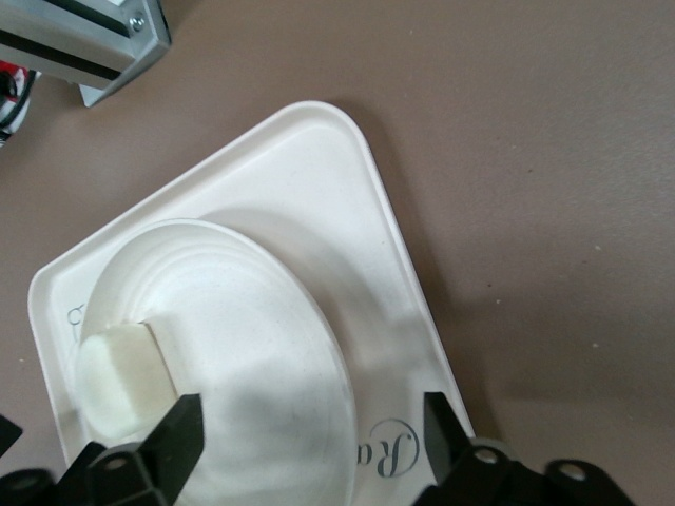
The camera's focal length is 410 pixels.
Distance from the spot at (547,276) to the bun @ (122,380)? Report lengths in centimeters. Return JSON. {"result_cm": 22.1}
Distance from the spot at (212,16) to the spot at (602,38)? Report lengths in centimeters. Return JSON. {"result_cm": 19.6}
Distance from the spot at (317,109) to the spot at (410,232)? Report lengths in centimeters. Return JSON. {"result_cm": 7.3}
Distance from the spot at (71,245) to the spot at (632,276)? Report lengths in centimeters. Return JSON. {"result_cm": 34.6}
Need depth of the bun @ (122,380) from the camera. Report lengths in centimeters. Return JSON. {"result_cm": 22.4}
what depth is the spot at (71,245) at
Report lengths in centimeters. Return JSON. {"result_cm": 30.3}
